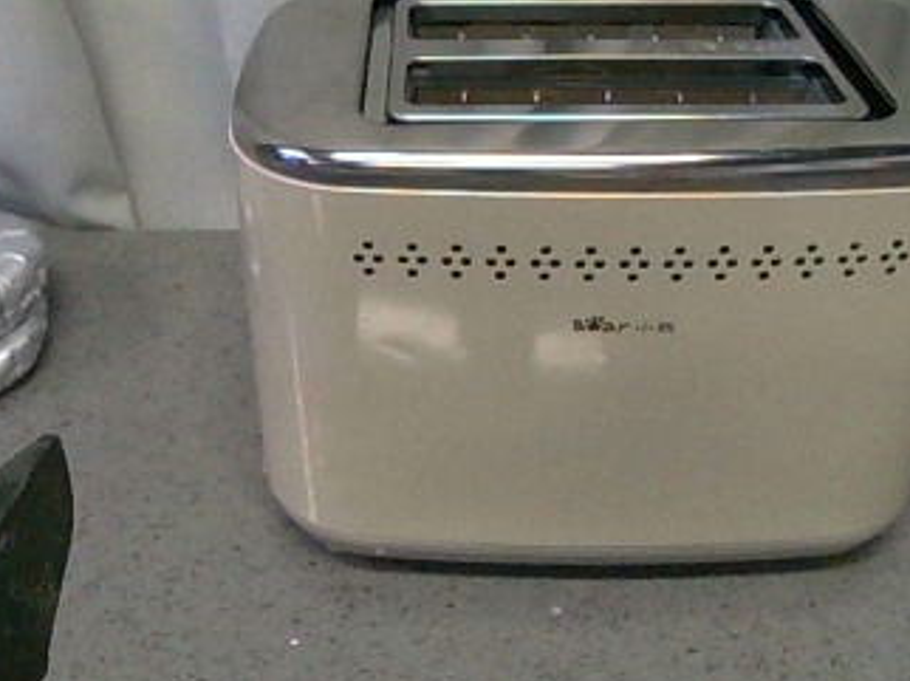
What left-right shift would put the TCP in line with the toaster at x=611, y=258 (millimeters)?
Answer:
right by 47 mm
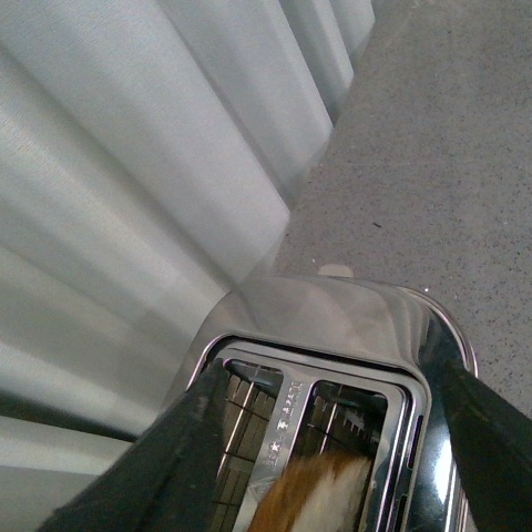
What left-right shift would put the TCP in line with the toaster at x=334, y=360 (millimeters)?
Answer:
right by 14 mm
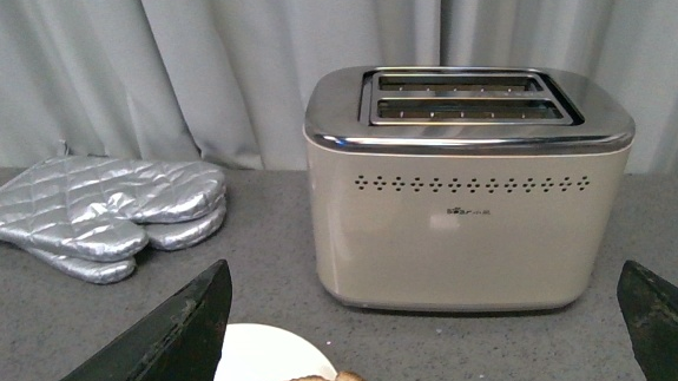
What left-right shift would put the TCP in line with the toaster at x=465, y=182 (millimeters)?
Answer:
right by 53 mm
